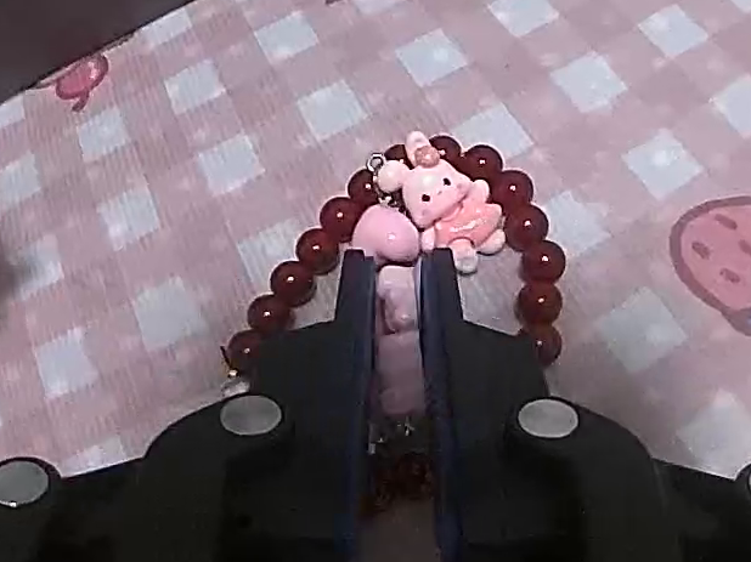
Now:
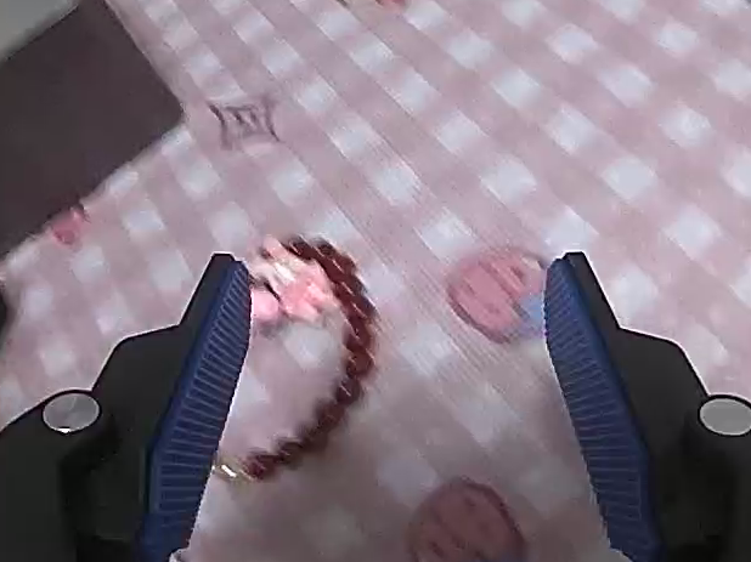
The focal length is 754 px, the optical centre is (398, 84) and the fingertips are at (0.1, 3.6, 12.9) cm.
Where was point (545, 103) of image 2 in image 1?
out of view
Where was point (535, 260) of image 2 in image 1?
out of view
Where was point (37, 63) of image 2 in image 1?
out of view
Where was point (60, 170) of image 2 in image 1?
[81, 5]
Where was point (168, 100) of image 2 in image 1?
out of view
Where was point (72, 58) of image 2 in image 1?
out of view
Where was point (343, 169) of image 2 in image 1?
[509, 51]
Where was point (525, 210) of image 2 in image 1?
out of view
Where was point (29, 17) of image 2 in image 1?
out of view
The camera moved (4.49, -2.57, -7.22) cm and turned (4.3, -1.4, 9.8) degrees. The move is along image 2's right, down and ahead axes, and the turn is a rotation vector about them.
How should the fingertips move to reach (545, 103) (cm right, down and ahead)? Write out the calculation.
In image 1: out of view, so can't triangulate
Depth ≈ 23.0 cm
Right of the camera = (x − centre x) × depth ÷ focal length = (545 − 398) × 23.0 ÷ 754 = 4.5 cm
Down from the camera = (y − centre y) × depth ÷ focal length = (103 − 84) × 23.0 ÷ 754 = 0.6 cm
From the fingertips = (right, down, depth) − fingertips = (4.5, 0.6, 23.0) − (0.1, 3.6, 12.9) = (4.4, -3.0, 10.1) cm
If I closed now, would that point be between the fingertips? no
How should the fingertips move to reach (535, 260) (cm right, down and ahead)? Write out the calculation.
In image 1: out of view, so can't triangulate
Depth ≈ 19.8 cm
Right of the camera ≈ 3.7 cm
Down from the camera ≈ 4.8 cm
From the fingertips = (right, down, depth) − fingertips = (3.7, 4.8, 19.8) − (0.1, 3.6, 12.9) = (3.6, 1.2, 6.9) cm
If I closed now, would that point be between the fingertips? no
